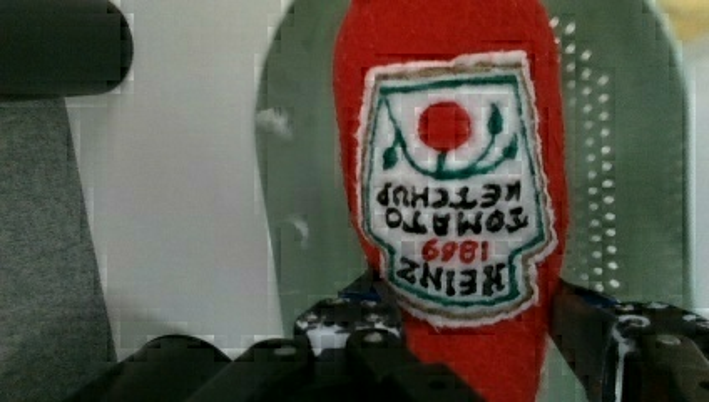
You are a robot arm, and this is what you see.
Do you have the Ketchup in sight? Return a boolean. true
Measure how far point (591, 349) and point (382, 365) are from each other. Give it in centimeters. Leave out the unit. 6.4
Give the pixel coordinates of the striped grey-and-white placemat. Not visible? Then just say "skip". skip
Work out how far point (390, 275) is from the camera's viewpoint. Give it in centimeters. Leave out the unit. 16.0
